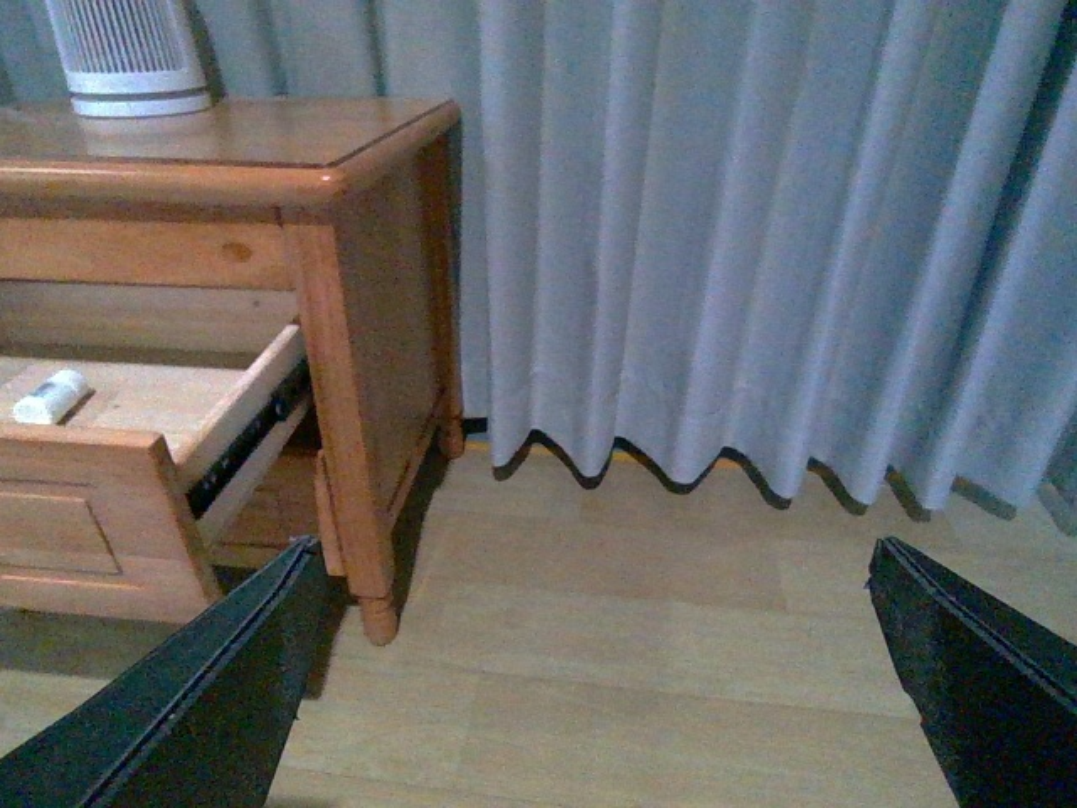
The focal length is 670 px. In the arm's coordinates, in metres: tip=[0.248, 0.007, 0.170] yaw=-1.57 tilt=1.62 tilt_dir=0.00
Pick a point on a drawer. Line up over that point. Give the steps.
Drawer: at (122, 495)
Where the gripper would land: below the image
Gap right in the image: about -0.240 m
Gap up in the image: about 0.223 m
Image right, in the arm's axes = (cos(yaw), sin(yaw)) = (cos(-1.57), sin(-1.57)) = (0.001, -1.000)
Image up, in the arm's axes = (-sin(yaw), cos(yaw)) = (1.000, 0.001)
Move = gap right * image right + gap up * image up = -0.240 * (0.001, -1.000) + 0.223 * (1.000, 0.001) = (0.223, 0.240) m
Goal = tip + move = (0.248, 0.007) + (0.223, 0.240) = (0.471, 0.247) m
Distance to move = sqrt(0.223^2 + 0.240^2) = 0.328 m
Lined up already (within 0.02 m)? 0.328 >= 0.02, so no
